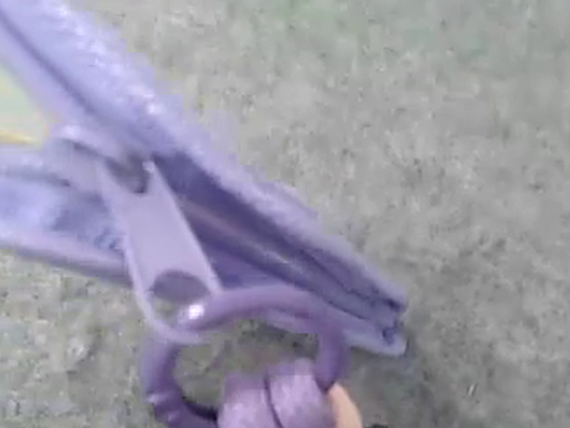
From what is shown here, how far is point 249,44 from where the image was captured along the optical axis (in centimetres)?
38.4

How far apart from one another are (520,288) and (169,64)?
0.635 feet

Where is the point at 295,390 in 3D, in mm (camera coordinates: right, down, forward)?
(1, 24, 107)

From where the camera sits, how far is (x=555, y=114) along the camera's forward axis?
34.0 centimetres

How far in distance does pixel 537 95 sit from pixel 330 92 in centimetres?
9.2

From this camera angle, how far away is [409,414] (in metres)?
0.256

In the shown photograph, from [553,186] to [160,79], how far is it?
18.1 cm

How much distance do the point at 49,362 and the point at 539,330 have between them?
0.173 m

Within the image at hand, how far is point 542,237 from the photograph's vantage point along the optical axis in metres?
0.299

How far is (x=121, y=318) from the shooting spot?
0.292m

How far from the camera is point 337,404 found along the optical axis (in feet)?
0.369

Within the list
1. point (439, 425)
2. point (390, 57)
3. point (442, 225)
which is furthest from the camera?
point (390, 57)

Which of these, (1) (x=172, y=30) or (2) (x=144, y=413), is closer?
(2) (x=144, y=413)

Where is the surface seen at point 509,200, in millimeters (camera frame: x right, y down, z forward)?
(90, -6, 312)

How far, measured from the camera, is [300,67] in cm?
37.1

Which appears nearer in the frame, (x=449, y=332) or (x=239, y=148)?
(x=449, y=332)

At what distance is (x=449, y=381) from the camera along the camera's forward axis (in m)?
0.263

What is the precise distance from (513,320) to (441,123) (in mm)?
102

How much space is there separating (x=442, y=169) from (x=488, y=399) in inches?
4.15

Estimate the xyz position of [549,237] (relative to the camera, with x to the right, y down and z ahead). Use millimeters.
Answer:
(102, 9, 298)

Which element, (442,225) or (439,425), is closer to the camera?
(439,425)

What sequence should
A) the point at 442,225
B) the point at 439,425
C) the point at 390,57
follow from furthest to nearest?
the point at 390,57 → the point at 442,225 → the point at 439,425

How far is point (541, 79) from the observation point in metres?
0.354
